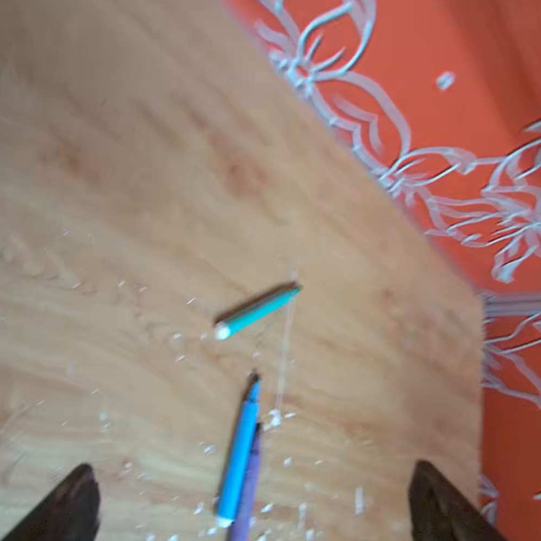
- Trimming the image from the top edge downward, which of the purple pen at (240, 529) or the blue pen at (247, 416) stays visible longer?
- The purple pen
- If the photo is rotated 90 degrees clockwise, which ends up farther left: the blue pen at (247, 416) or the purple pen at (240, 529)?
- The purple pen
